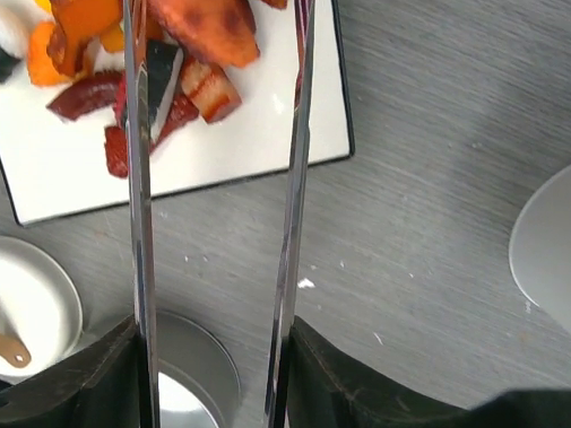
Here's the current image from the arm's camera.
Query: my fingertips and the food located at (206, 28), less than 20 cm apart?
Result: Yes.
